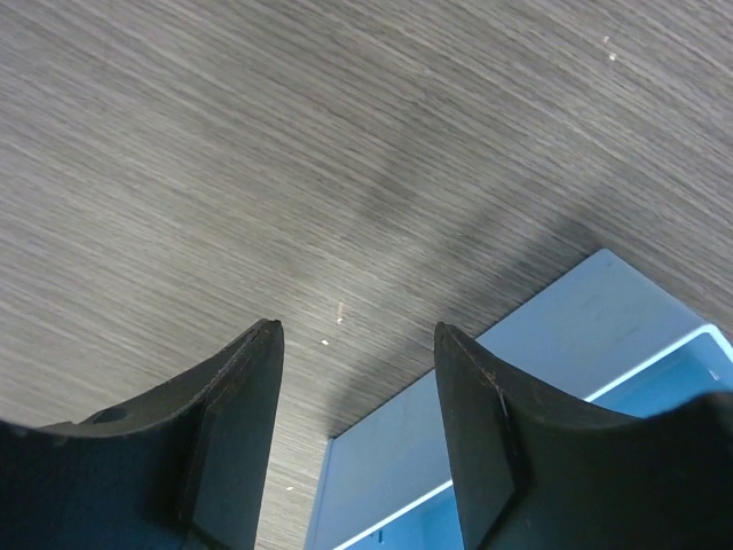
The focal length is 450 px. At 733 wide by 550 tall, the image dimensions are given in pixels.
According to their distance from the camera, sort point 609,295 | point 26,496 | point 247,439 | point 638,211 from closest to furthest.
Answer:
point 26,496
point 247,439
point 609,295
point 638,211

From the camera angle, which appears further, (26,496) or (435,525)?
(435,525)

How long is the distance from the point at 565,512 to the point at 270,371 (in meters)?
0.089

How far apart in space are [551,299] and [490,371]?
3.97 inches

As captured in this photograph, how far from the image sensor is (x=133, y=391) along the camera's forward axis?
0.228 m

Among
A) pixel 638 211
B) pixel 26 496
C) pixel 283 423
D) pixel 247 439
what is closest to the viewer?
pixel 26 496

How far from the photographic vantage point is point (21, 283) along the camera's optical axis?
0.205 meters

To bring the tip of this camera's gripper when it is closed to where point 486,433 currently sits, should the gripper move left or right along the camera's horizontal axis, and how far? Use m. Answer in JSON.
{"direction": "right", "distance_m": 0.027}

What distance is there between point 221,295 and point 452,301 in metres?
0.104

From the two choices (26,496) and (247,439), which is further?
(247,439)

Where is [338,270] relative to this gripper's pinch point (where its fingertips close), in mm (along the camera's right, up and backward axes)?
(-9, 21, -48)

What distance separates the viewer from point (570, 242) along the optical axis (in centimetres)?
18.7

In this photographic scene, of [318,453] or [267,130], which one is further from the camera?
[318,453]

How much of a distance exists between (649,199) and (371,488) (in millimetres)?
160

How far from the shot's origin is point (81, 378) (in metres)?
0.227

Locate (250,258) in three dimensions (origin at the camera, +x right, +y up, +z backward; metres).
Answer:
(-0.051, 0.008, -0.196)

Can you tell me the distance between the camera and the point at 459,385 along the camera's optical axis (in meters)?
0.113

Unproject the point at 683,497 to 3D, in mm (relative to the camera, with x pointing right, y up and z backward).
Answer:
(29, -20, -40)

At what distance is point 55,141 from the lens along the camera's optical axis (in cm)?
17.8

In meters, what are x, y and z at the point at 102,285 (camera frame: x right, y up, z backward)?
(-0.121, -0.004, -0.204)

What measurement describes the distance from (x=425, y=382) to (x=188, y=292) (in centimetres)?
11.7

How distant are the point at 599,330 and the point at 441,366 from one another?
0.058 metres

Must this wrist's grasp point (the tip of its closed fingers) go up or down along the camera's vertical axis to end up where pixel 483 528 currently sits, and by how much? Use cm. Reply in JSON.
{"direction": "down", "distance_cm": 3.3}

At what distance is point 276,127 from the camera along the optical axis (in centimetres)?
17.3

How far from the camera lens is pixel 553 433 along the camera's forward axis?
0.059 metres

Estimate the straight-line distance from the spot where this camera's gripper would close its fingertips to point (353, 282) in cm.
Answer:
5.2

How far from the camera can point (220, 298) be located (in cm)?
20.5
